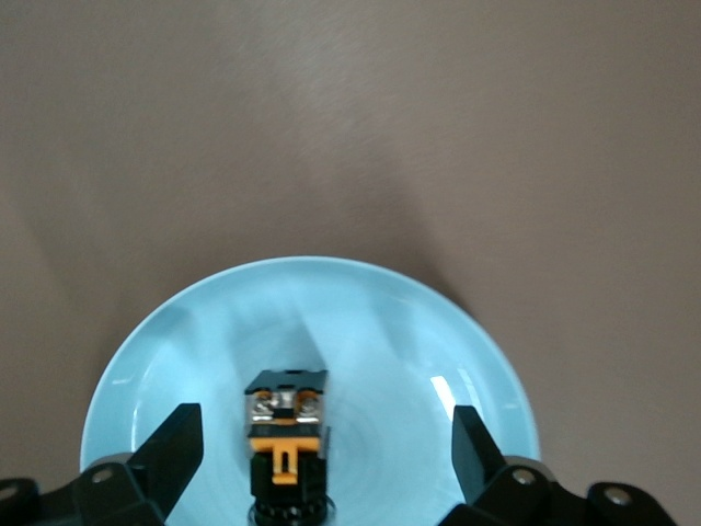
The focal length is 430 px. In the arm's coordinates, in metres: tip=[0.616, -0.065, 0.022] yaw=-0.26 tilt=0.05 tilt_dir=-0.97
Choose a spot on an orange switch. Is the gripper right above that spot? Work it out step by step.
Orange switch: at (287, 443)
Spot straight below the gripper: (327, 428)
Gap right in the picture ≈ -0.014 m
Gap up in the picture ≈ 0.001 m
Picture right, in the arm's axes = (cos(yaw), sin(yaw)) = (cos(-0.26), sin(-0.26)) = (0.966, -0.257)
Picture up, in the arm's axes = (-sin(yaw), cos(yaw)) = (0.257, 0.966)
Move = gap right * picture right + gap up * picture up = -0.014 * (0.966, -0.257) + 0.001 * (0.257, 0.966) = (-0.013, 0.005) m
Goal = tip + move = (0.616, -0.065) + (-0.013, 0.005) = (0.603, -0.060) m
Length of the move = sqrt((-0.013)^2 + 0.005^2) = 0.014 m
Lined up (within 0.02 m)? 0.014 < 0.02, so yes
